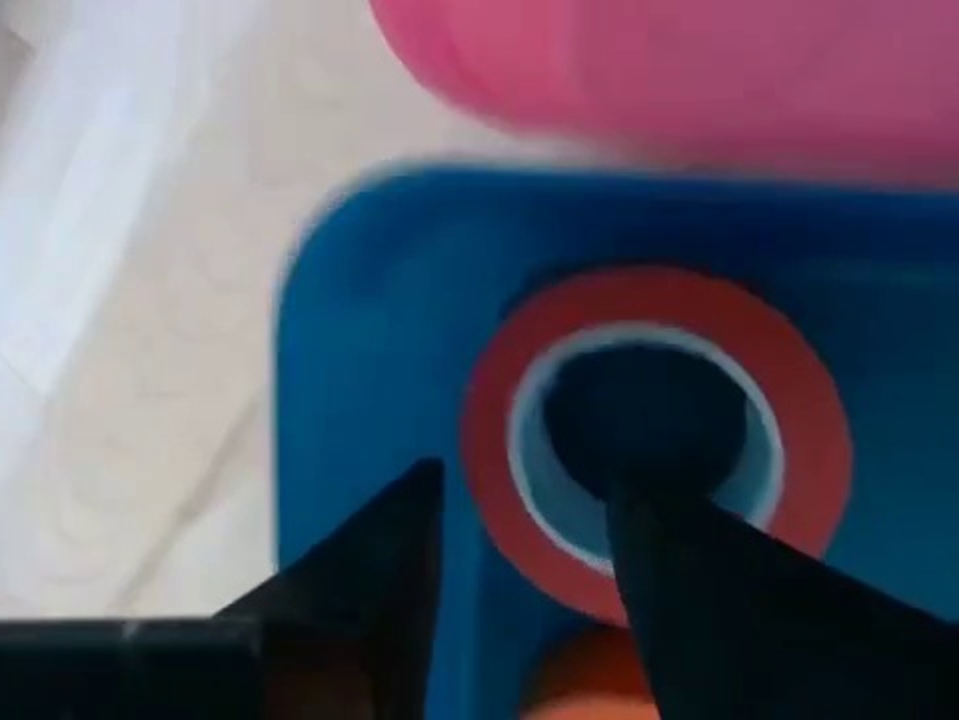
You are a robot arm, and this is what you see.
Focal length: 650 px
Distance and direction, both horizontal and vertical, from the gripper's aim to the red tape roll seen at (816, 433), in inches? Answer: 1.7 to the right, 0.5 up
